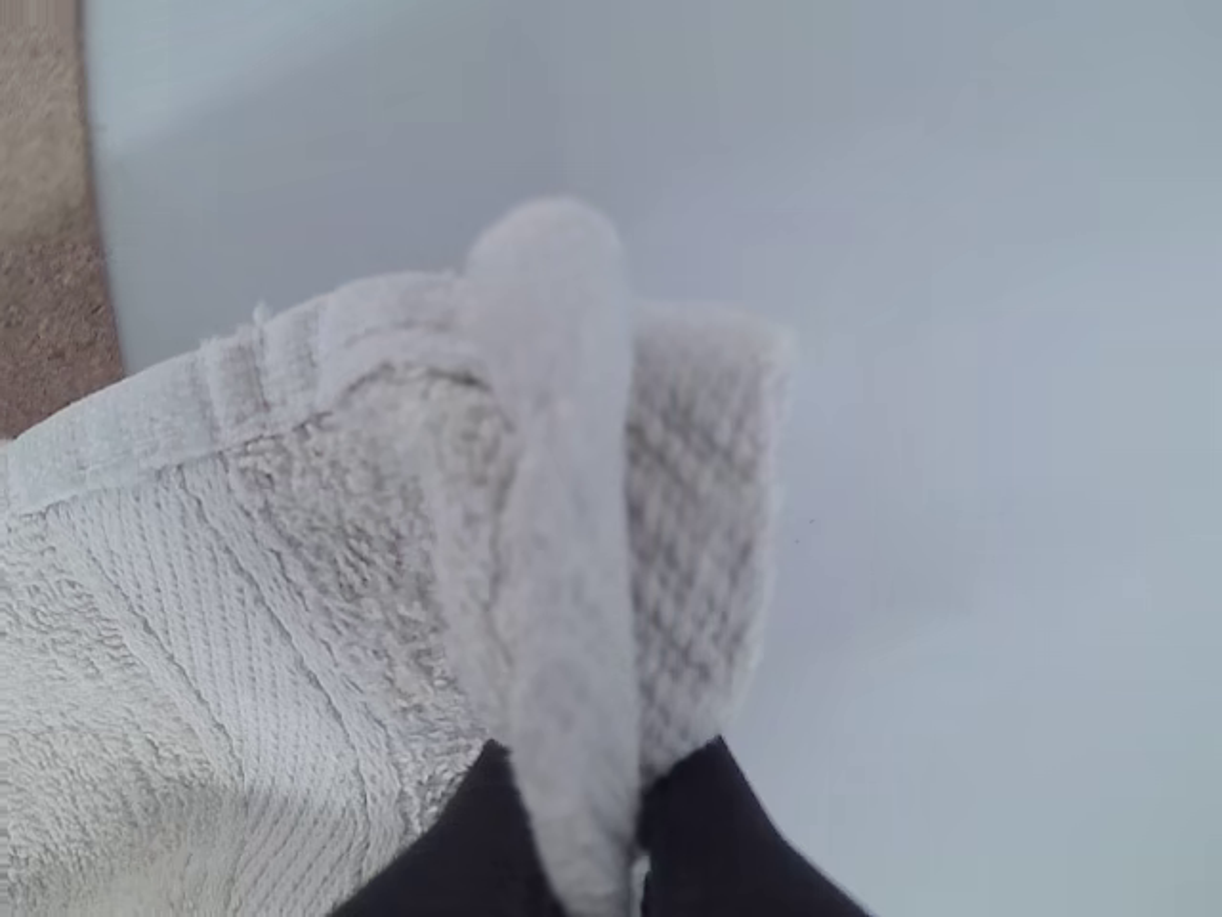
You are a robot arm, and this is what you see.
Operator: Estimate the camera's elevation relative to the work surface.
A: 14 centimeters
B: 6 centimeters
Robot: A
